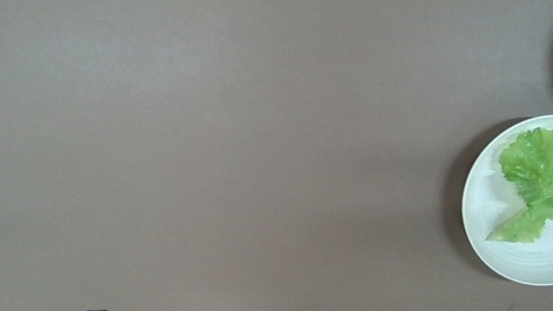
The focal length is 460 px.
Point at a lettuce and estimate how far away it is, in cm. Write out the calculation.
Pixel: (545, 173)
Opposite edges: (540, 234), (550, 131)
Size in pixels = sqrt((550 - 540)^2 + (234 - 131)^2) = 103 px
Actual size ≈ 13.6 cm
Distance = focal length * actual size / size in pixels = 460 * 13.6 / 103 = 60.7 cm
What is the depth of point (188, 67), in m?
0.586
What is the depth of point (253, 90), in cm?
59.0
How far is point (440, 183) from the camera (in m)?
0.606
